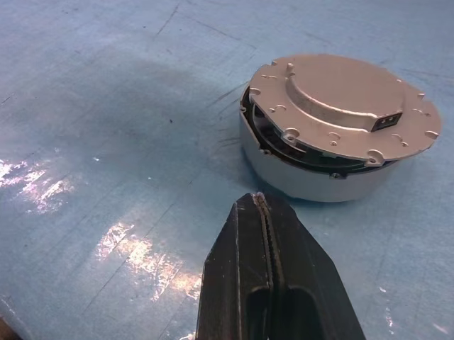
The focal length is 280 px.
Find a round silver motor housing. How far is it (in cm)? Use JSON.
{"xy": [313, 181], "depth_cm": 13.4}
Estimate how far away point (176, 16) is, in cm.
28.6
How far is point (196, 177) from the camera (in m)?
0.17
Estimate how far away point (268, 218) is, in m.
0.08
